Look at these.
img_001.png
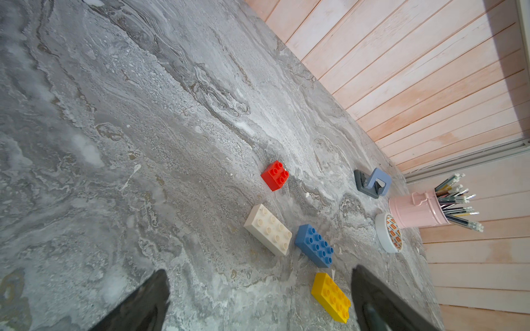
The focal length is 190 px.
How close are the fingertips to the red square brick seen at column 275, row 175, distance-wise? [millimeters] 192 millimeters
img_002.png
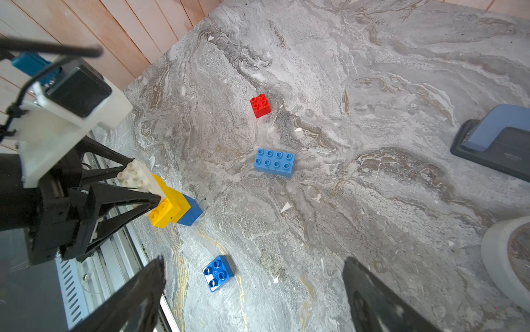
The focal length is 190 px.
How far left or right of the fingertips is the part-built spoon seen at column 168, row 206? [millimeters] left 110 millimeters
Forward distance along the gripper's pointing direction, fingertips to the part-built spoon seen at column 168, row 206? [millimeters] 124 millimeters
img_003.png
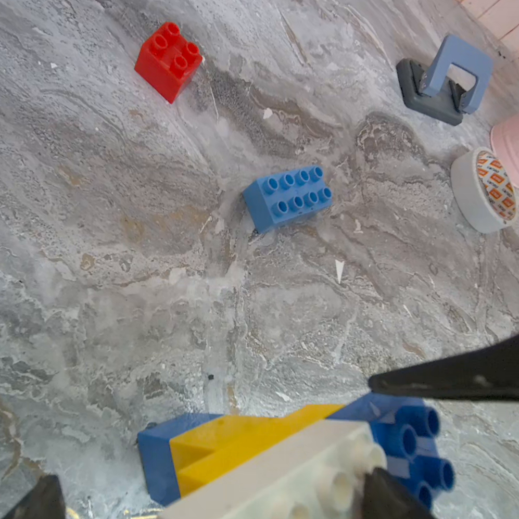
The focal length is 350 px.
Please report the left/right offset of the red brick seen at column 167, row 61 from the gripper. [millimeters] left 29 millimeters
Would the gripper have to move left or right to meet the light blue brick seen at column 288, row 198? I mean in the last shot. right
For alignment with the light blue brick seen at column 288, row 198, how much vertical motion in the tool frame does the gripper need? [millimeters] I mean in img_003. up 29 millimeters
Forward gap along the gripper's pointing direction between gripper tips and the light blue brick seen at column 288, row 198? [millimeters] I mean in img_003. 184 millimeters
